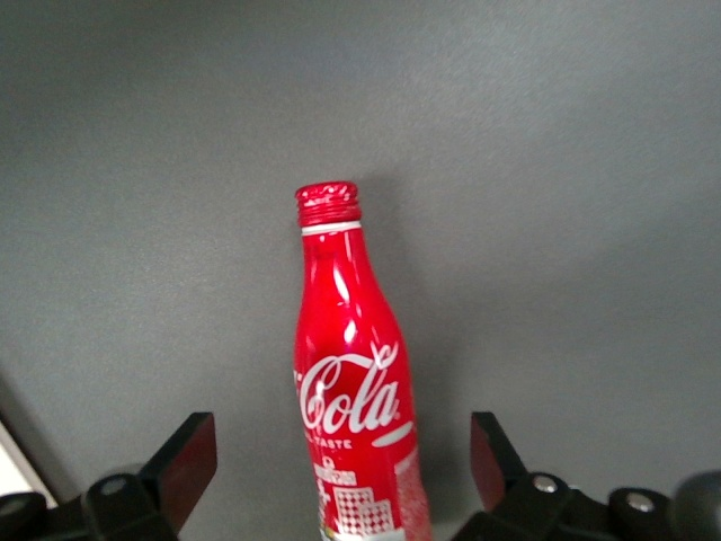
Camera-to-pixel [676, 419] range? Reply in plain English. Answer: 21.5 cm, roughly.
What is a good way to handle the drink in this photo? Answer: Grip it gently but firmly around the body, and avoid shaking it in case it is full and fizzy.
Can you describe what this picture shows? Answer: A red Coca-Cola bottle with a red cap sits against a plain grey surface, with the two dark jaws of a gripper at the bottom of the view.
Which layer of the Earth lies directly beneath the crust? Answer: The mantle
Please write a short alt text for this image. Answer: Red cola bottle between two gripper jaws on a grey background.
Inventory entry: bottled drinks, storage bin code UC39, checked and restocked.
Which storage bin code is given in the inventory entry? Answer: UC39
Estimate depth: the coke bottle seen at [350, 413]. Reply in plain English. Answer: I'd say 17.4 cm.
